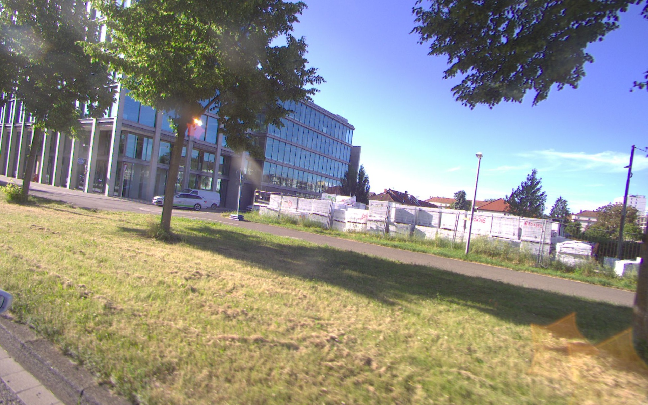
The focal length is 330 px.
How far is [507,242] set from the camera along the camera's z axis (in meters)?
15.1

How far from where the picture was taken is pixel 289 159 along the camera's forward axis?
173 feet

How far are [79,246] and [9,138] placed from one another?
7202 centimetres

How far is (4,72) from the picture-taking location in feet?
41.5

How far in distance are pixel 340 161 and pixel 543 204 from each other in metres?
40.5

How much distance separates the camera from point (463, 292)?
25.2 ft

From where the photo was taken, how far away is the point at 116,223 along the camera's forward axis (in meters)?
11.7

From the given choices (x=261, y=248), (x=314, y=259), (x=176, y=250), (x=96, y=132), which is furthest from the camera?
(x=96, y=132)

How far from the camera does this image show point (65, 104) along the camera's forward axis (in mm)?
13664

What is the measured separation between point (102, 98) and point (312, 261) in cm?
1218

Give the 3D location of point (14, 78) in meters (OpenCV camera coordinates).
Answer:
(-12.24, -5.05, 13.09)

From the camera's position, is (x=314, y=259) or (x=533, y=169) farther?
(x=533, y=169)

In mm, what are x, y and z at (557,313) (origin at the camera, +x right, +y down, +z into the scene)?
(4550, 1929, 6548)

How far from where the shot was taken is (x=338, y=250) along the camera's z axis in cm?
1191

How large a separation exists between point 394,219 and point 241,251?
11726 millimetres

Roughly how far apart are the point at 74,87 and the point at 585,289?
19973mm

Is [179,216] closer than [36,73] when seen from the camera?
No

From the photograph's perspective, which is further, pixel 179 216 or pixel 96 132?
pixel 96 132

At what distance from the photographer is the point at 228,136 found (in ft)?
32.9

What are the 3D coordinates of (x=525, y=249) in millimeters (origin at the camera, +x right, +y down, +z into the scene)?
(8407, 1545, 13957)

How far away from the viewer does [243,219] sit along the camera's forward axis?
20.2m

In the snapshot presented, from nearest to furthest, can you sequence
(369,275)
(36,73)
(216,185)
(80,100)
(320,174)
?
(369,275), (36,73), (80,100), (216,185), (320,174)

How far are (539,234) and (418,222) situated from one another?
567 cm
